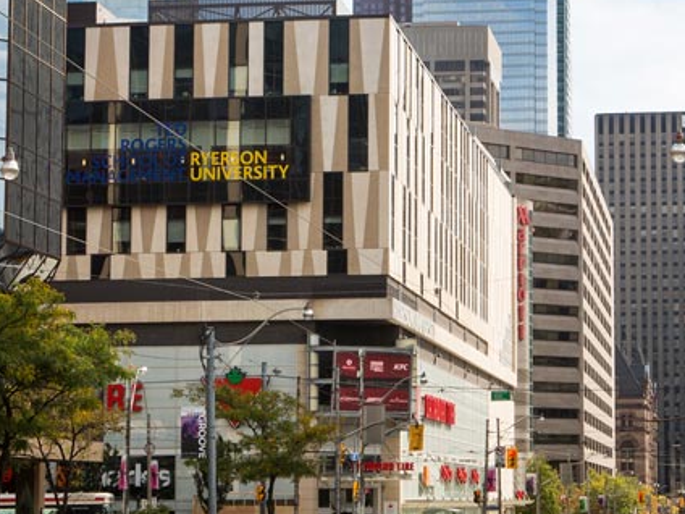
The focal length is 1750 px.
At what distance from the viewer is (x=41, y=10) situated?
64.6 meters

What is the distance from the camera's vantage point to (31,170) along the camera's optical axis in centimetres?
6296

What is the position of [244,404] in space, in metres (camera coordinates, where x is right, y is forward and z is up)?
(-4.02, 72.42, -6.07)

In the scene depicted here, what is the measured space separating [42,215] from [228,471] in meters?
18.2

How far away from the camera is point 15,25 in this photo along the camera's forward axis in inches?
2439

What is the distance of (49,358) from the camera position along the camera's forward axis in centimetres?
3846

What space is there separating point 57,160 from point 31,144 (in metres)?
2.73

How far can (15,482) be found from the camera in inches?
2675

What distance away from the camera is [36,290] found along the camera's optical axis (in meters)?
38.3

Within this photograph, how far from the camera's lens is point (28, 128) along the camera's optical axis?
62992 millimetres

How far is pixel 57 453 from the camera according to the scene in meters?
80.2

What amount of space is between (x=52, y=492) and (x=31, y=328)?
1698 inches

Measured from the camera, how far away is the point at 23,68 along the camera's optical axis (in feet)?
205

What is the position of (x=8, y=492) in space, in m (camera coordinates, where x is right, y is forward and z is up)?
(-13.97, 73.88, -9.83)

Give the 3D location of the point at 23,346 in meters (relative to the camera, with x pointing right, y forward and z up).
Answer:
(-6.89, 37.95, -1.93)
